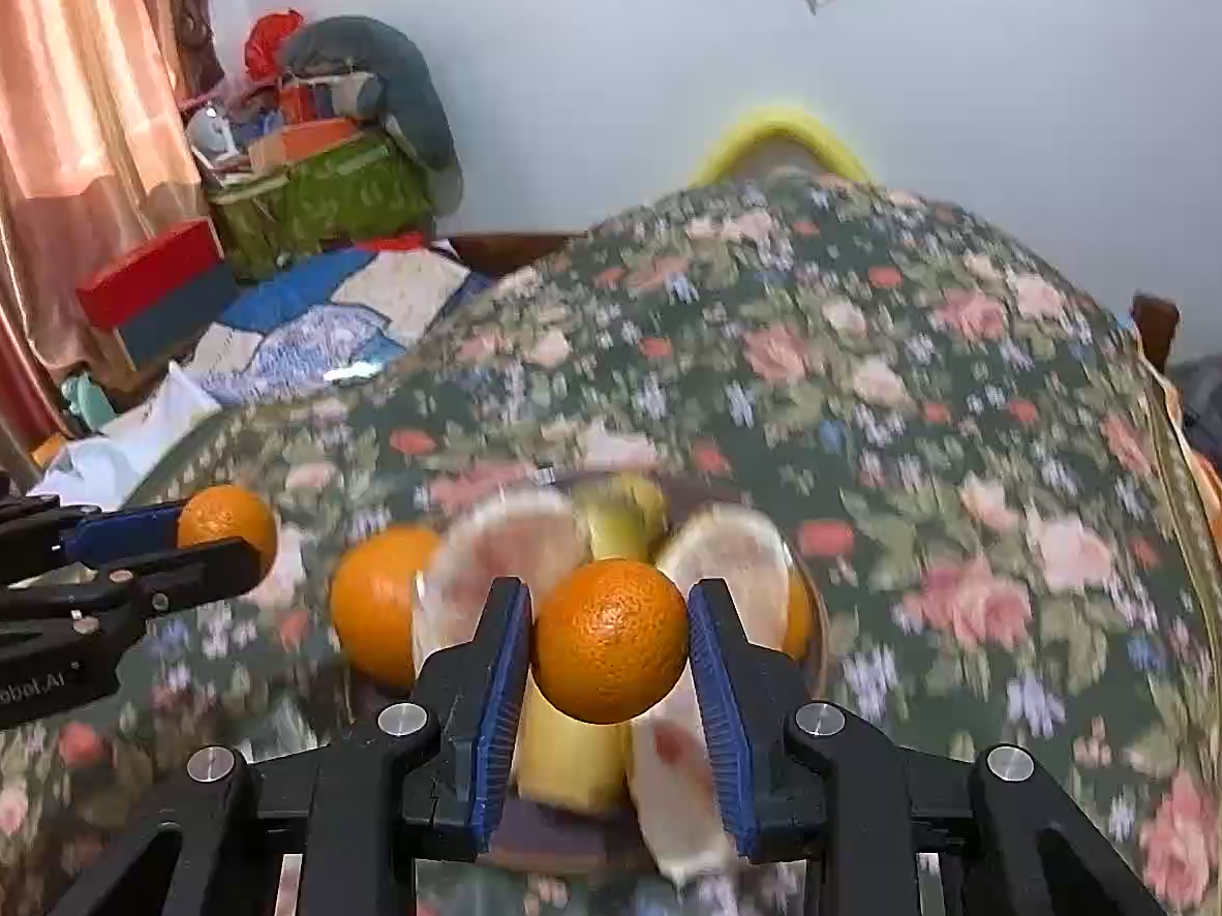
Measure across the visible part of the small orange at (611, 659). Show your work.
Real size ≈ 3.0 cm
Endpoints: (611, 559), (611, 723)
Apparent size = 723 - 559 = 164 px
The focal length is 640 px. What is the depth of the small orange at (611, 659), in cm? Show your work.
Distance from the camera = focal length · real size / apparent size = 640 · 3.0 / 164 = 11.7 cm
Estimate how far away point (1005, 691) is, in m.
0.21
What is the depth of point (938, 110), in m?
1.06
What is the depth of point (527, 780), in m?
0.18
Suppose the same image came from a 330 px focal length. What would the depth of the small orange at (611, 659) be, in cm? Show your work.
Distance from the camera = focal length · real size / apparent size = 330 · 3.0 / 164 = 6.0 cm
